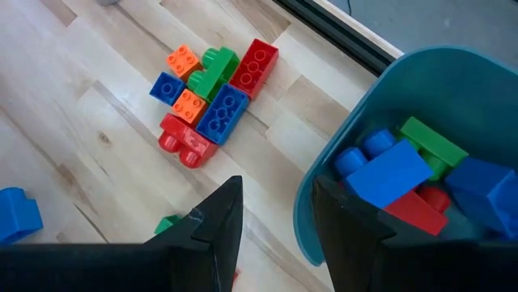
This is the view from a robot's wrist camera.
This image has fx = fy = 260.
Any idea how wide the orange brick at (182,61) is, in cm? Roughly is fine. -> About 3 centimeters
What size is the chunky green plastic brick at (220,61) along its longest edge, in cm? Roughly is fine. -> About 6 centimeters
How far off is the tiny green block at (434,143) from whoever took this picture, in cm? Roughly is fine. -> About 25 centimeters
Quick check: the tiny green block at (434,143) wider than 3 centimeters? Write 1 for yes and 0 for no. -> 0
